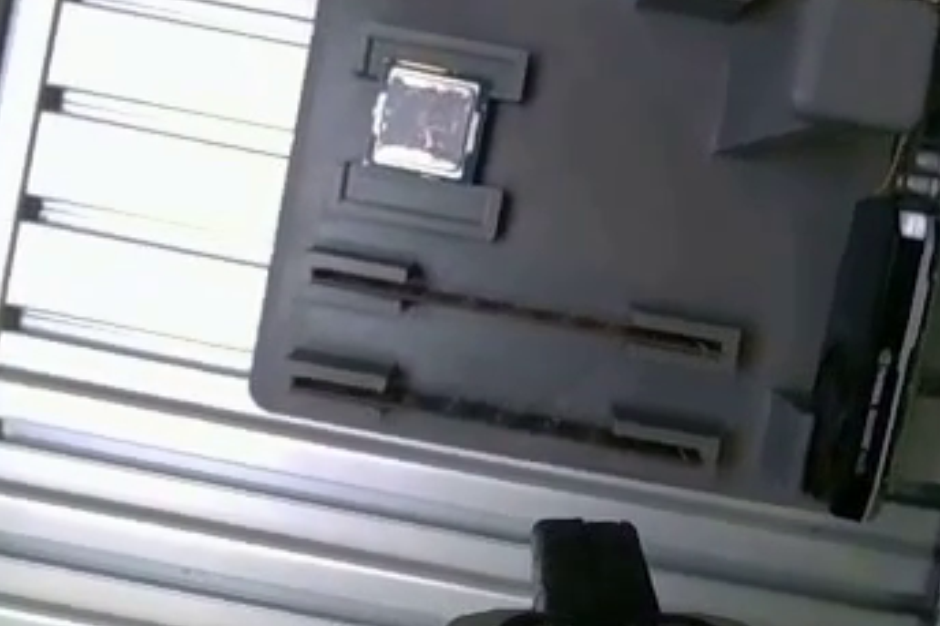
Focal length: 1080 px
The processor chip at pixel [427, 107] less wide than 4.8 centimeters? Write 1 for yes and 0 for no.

1

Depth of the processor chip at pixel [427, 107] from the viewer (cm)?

35.8

